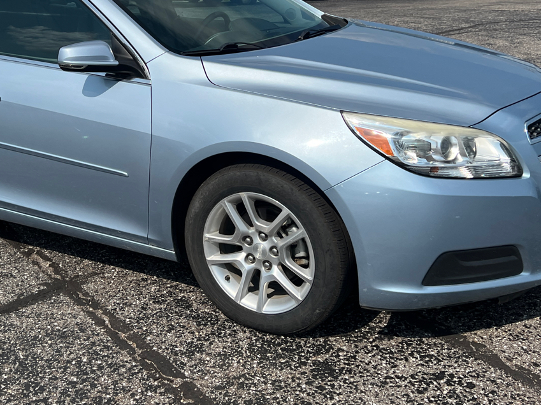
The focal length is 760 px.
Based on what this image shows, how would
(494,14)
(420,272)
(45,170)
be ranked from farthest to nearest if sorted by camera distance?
(494,14) > (45,170) > (420,272)

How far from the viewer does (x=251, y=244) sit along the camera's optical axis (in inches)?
120

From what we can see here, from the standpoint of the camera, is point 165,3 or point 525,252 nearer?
point 525,252

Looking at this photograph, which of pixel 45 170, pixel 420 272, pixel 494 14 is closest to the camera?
pixel 420 272

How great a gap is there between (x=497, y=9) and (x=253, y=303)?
548 inches

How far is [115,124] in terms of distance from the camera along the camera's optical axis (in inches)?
124

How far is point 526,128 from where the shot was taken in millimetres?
2931

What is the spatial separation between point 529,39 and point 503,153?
349 inches

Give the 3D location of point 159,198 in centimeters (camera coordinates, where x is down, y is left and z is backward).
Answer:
(-2, 46, -314)

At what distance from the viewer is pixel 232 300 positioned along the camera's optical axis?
10.3ft

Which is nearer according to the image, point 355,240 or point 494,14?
point 355,240

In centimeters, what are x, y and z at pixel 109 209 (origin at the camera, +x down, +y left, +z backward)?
(3, 70, -331)

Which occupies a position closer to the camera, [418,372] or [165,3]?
[418,372]

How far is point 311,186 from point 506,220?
70cm

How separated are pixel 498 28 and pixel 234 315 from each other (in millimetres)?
10306

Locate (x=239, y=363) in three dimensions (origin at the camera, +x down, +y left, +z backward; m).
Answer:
(0.61, 0.12, -2.97)

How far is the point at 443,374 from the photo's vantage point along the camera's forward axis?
115 inches

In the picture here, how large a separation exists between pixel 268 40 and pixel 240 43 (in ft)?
0.64

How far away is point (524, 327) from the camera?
10.6ft

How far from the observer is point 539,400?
109 inches

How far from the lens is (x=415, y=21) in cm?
1386

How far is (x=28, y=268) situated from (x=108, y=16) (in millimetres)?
1350

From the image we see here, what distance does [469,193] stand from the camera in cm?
275
